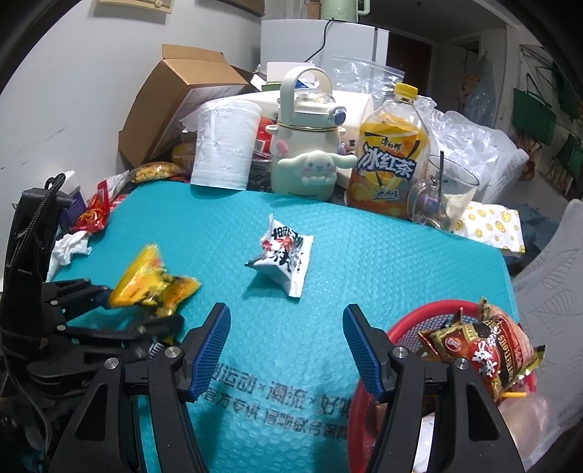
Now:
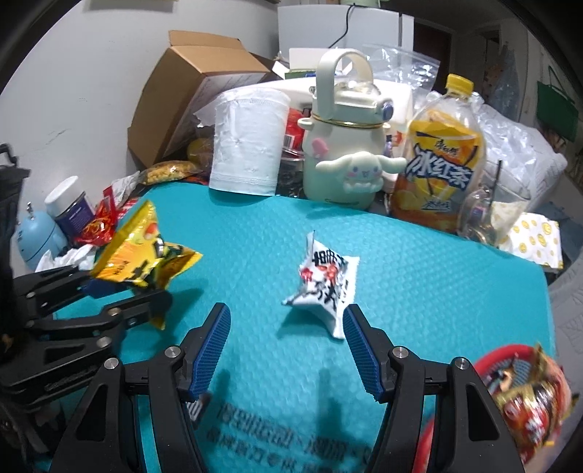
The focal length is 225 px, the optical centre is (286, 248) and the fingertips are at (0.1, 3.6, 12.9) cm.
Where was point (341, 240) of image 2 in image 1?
[299, 223]
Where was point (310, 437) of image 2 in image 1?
[271, 383]
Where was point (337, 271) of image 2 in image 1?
[291, 242]
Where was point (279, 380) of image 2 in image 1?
[243, 332]
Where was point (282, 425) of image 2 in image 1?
[245, 371]
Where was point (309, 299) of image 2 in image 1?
[266, 260]
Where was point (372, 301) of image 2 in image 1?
[324, 271]
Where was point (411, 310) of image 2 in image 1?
[360, 278]
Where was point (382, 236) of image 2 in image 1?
[334, 219]
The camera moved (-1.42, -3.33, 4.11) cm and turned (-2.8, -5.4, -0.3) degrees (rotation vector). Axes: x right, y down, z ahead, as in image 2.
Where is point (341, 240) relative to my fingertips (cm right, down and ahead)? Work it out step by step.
Same point in image 1: (299, 223)
Lens distortion: small
With the camera's turn undone = (299, 223) rotated by (2.8, 5.4, 0.3) degrees = (321, 212)
Shift in y = 212 − 240 = -28 px
Pixels from centre = 212 − 248 = -36 px
Depth = (focal length × move down − pixels from centre × move ahead) / shift = (225 × (-3.33) − (-36) × 4.11) / (-28) = (-749.25 − (-147.96)) / (-28) = -601.29 / (-28) = 21.5 cm
Right of the camera = (x − centre x) × depth / focal length = (341 − 286) × 21.5 / 225 = 5.3 cm
Down from the camera = (y − centre y) × depth / focal length = (240 − 248) × 21.5 / 225 = -0.8 cm
Offset = (right, down, depth) − fingertips = (5.3, -0.8, 21.5) − (0.1, 3.6, 12.9) = (5.2, -4.4, 8.6) cm
Between the fingers? no
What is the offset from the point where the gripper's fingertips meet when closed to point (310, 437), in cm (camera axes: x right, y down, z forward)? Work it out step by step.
Same point in image 1: (271, 383)
Lens distortion: too large to triangulate
Depth ≈ 11.2 cm
Right of the camera ≈ 1.7 cm
Down from the camera ≈ 12.8 cm
Offset = (right, down, depth) − fingertips = (1.7, 12.8, 11.2) − (0.1, 3.6, 12.9) = (1.6, 9.2, -1.7) cm
Between the fingers? no
